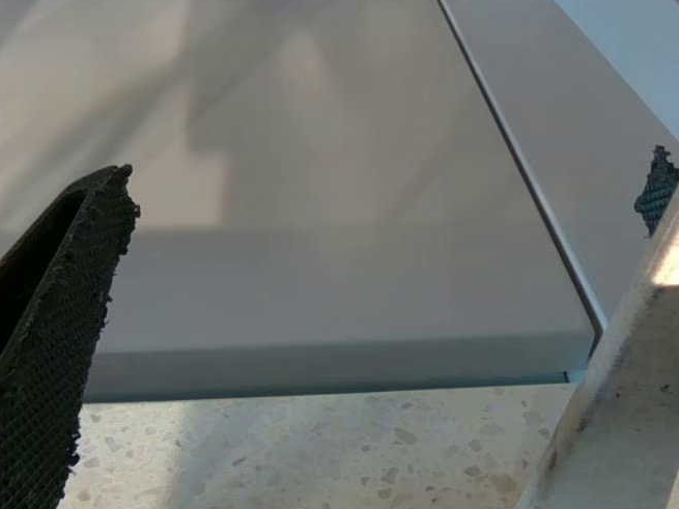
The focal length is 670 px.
From the lens, pixel (488, 436) is about 0.16 metres away.
Comparing pixel (470, 170) and pixel (173, 337), the smaller distance from the camera belongs to pixel (173, 337).
Going straight from pixel (676, 3) to pixel (598, 270) covers 0.15 metres.
Pixel (676, 3) appears at a camera distance of 0.30 metres.
The straight-line distance between pixel (11, 76) and pixel (461, 462) is 0.32 metres.
The 3D distance between pixel (470, 170) and pixel (488, 436) comes to 0.15 metres.
The scene depth at pixel (461, 462) is 0.15 metres.
Of pixel (11, 76) and pixel (598, 270), the camera is closer to pixel (598, 270).
